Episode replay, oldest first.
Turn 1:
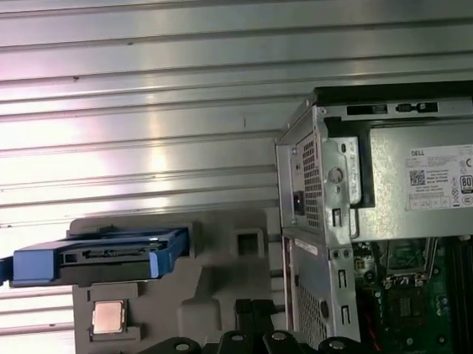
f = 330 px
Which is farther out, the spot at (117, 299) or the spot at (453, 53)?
the spot at (453, 53)
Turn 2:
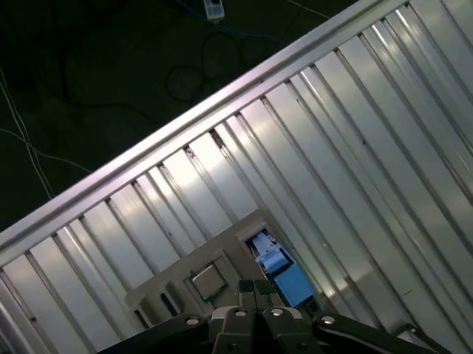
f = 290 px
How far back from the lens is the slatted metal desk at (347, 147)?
~389 millimeters
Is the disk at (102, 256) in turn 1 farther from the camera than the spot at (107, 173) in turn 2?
no
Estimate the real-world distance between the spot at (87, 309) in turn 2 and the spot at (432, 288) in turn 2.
~450 millimeters
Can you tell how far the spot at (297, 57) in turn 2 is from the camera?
~391 millimeters
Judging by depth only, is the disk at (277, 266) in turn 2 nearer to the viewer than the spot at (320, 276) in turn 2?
yes
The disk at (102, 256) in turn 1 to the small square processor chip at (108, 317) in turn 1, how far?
~168 millimeters
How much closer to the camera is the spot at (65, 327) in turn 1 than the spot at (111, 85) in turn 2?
842 millimeters
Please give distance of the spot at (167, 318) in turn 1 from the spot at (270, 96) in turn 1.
~275 millimeters
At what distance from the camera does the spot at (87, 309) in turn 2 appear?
~366 millimeters
